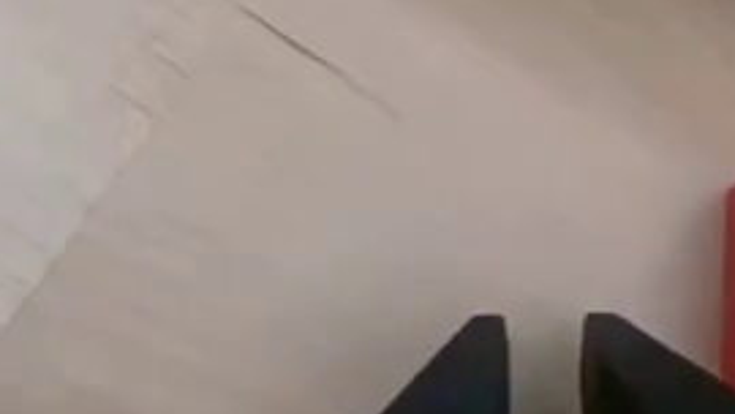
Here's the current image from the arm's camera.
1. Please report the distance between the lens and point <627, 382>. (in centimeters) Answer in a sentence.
Point <627, 382> is at a depth of 8.4 cm.
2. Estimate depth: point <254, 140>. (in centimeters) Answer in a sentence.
The z-distance from the camera to point <254, 140> is 12.2 cm.
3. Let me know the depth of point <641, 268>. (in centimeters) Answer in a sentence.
Point <641, 268> appears at a camera distance of 11.5 cm.
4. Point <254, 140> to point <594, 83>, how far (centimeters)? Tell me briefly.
Straight-line distance, point <254, 140> to point <594, 83>: 4.7 cm.
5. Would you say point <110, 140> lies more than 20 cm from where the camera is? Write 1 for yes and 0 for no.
0
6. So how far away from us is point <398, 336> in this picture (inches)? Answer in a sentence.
Relative to the camera, point <398, 336> sits at a depth of 4.5 in.
